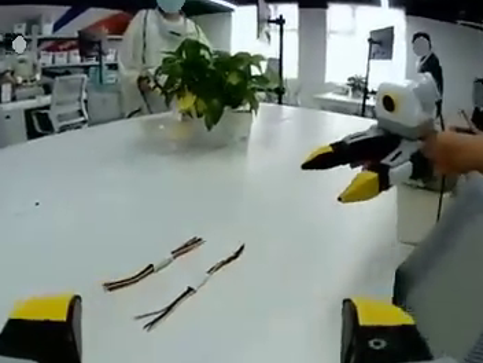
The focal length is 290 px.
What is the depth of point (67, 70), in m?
4.655
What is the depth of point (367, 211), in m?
0.498
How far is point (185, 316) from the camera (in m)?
0.271
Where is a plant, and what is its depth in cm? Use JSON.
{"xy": [209, 81], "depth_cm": 79.7}
